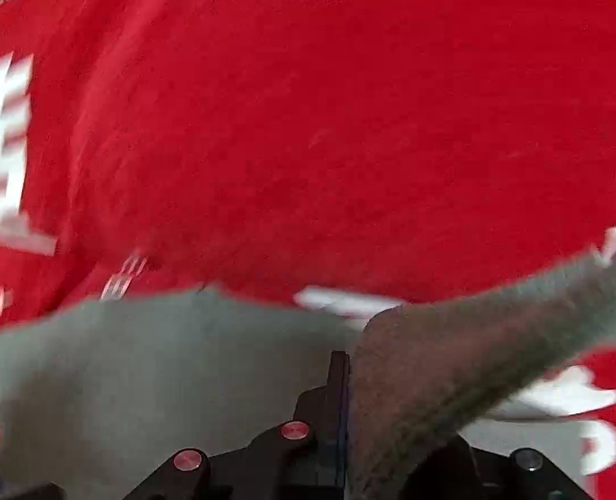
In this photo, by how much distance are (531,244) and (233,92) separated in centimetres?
26.6

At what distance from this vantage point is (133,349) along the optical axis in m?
0.26

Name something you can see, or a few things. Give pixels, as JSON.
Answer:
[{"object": "grey sleeve", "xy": [505, 336]}]

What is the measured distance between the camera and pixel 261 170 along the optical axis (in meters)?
0.26

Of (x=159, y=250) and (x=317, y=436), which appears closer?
(x=317, y=436)

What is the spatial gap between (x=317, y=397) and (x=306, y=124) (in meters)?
0.20

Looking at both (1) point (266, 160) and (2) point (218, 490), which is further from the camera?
(1) point (266, 160)

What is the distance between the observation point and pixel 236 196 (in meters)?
0.27

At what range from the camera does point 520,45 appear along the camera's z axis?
186mm

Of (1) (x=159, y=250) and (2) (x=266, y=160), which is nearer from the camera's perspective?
(2) (x=266, y=160)

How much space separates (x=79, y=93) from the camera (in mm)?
274

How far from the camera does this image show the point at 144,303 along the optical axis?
0.30 m

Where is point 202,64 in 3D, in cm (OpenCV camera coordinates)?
(-8.4, -14.2, 23.1)

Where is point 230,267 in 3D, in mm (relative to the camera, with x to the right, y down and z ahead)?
(-73, 16, 325)

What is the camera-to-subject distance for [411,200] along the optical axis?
25.0 cm

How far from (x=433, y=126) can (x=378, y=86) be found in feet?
0.16

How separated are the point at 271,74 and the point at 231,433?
250 mm

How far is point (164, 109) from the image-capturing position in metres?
0.25
